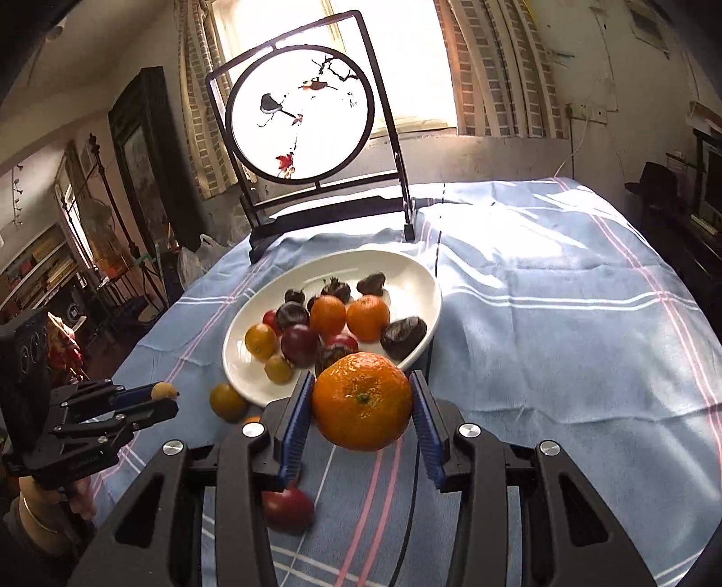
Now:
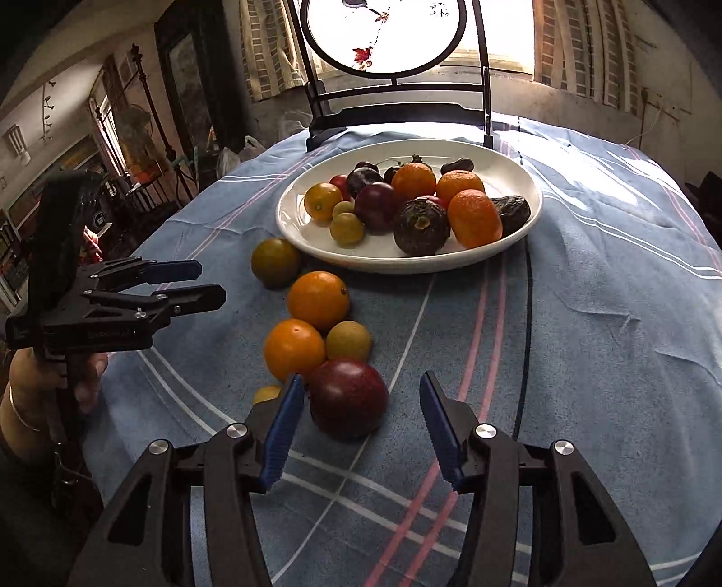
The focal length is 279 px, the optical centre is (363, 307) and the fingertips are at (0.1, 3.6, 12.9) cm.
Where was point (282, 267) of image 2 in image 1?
[232, 409]
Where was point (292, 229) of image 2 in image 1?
[235, 376]
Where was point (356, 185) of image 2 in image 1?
[283, 322]
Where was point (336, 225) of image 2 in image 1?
[269, 368]
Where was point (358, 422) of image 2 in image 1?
[296, 524]
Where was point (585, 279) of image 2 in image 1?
[484, 377]
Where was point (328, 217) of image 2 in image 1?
[265, 355]
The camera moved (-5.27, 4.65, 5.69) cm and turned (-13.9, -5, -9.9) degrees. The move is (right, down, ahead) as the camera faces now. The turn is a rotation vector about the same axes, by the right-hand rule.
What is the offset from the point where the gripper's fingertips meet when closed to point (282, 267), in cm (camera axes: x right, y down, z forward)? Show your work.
Same point in image 1: (232, 409)
Lens distortion: too large to triangulate
Estimated depth ≈ 20.8 cm
Right of the camera ≈ -6.2 cm
Down from the camera ≈ -3.1 cm
From the fingertips = (right, down, depth) - fingertips = (-6.2, -3.1, 20.8) - (0.1, 3.6, 12.9) = (-6.3, -6.7, 7.9) cm
Between the fingers? no
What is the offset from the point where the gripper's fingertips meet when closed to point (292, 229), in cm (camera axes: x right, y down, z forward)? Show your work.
Same point in image 1: (235, 376)
Lens distortion: too large to triangulate
Estimated depth ≈ 23.1 cm
Right of the camera ≈ -6.2 cm
Down from the camera ≈ -6.8 cm
From the fingertips = (right, down, depth) - fingertips = (-6.2, -6.8, 23.1) - (0.1, 3.6, 12.9) = (-6.3, -10.4, 10.2) cm
Between the fingers? no
